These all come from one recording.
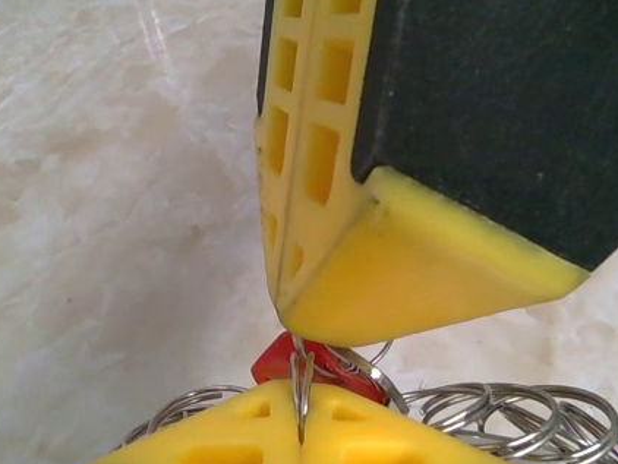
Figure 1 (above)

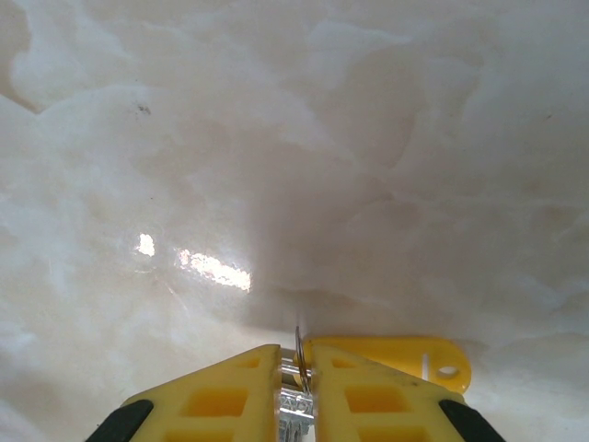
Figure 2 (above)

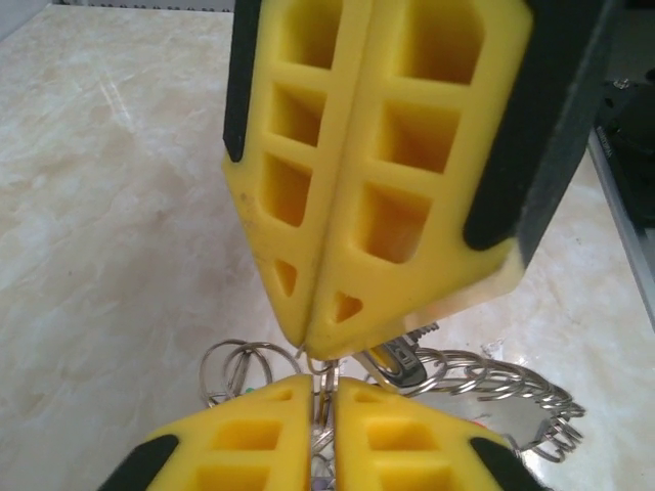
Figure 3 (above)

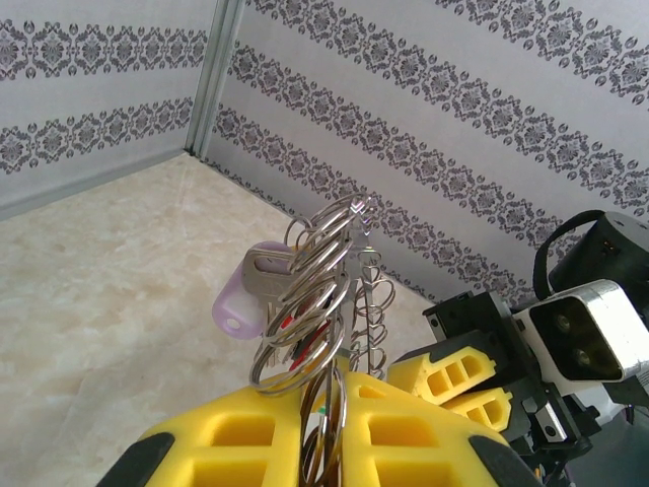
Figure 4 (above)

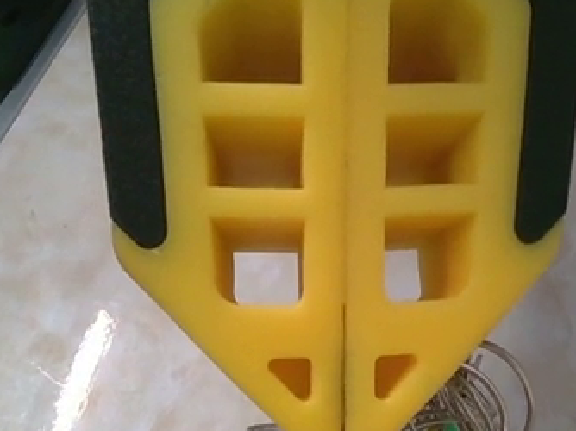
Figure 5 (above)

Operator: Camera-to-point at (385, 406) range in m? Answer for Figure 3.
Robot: 0.075 metres
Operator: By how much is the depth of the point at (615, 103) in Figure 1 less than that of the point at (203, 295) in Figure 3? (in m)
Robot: 0.217 metres
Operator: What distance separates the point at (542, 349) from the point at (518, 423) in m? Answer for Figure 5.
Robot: 0.036 metres
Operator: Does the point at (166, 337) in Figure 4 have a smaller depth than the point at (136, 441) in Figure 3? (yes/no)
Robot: No
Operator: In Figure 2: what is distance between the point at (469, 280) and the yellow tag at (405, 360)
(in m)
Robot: 0.027 metres
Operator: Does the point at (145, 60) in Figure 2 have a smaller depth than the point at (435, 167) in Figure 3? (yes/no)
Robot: No
